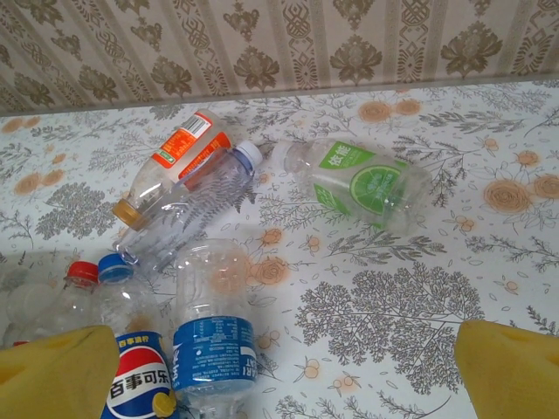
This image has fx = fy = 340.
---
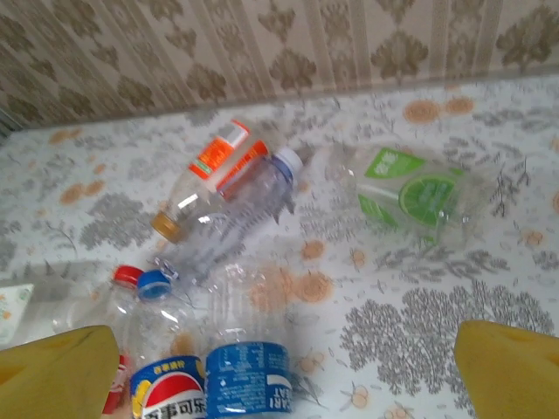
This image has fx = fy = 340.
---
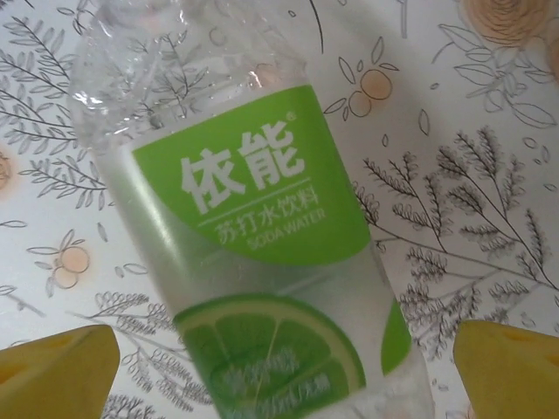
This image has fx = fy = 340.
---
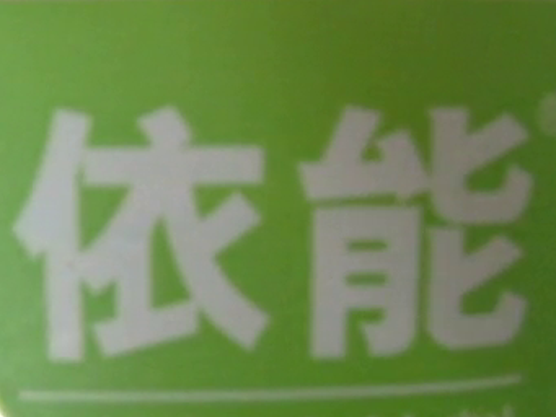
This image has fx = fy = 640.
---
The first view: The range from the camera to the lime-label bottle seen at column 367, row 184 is 11.9 inches.
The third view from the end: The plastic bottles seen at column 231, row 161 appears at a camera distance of 14.5 inches.
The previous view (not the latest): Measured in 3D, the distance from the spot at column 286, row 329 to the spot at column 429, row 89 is 4.4 inches.
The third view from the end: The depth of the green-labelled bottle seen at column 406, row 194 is 11.0 inches.
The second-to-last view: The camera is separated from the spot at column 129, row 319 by 5.0 inches.
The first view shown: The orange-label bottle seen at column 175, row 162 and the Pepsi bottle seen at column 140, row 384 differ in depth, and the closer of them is the Pepsi bottle.
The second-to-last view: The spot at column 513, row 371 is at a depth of 2.8 inches.
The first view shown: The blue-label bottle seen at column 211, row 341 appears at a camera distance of 9.8 inches.
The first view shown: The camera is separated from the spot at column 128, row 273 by 13.1 inches.
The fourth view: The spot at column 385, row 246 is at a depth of 1.9 inches.
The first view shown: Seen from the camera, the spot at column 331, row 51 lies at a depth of 17.9 inches.
